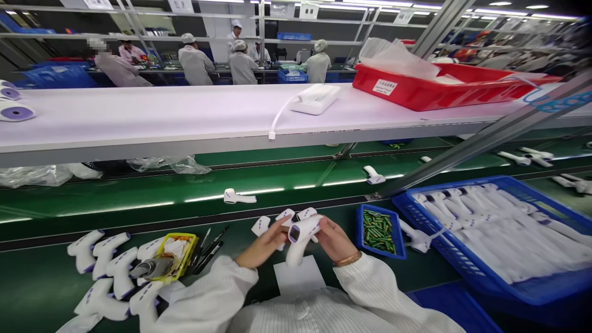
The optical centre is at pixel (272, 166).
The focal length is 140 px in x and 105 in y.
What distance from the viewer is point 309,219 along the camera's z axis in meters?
0.302

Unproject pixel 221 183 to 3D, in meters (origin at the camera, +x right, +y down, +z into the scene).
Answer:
(-0.444, 0.197, 1.254)

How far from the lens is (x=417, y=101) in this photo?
29.3 centimetres

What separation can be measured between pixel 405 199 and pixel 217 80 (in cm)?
492.9

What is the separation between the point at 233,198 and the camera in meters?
0.635

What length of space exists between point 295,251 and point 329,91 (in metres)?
0.436

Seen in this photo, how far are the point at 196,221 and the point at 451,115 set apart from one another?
2.769 feet

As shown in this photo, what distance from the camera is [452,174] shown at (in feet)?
4.915

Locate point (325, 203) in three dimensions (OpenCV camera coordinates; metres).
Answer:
(0.237, 0.222, 0.658)

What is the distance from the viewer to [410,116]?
282mm

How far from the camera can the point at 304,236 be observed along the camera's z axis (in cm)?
28.6

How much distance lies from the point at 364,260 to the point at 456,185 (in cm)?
86.7

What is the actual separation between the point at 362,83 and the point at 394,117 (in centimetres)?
19.7

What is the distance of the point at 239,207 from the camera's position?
2.084 feet

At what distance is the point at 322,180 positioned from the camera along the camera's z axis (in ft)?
3.975

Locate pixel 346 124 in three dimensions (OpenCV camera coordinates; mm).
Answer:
(131, -101, 258)

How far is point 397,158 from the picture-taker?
1.204 m
